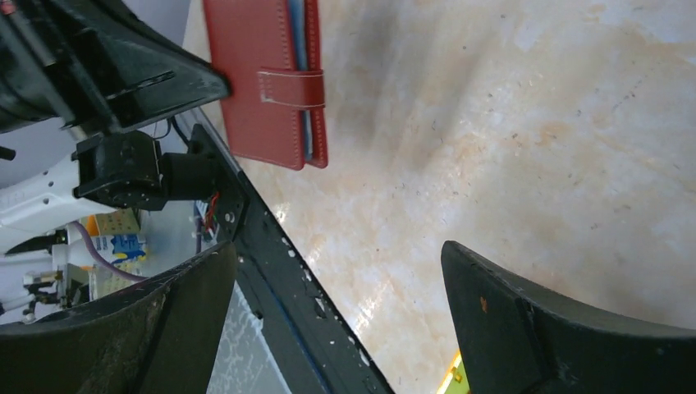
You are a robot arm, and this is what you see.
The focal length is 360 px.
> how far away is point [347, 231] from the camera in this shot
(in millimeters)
300 millimeters
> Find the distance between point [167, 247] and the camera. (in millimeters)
656 millimeters
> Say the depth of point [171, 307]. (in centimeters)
9.2 centimeters
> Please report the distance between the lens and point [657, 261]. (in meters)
0.152 meters
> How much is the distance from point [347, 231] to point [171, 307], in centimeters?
21.3 centimeters
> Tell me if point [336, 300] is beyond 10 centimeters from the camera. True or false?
True
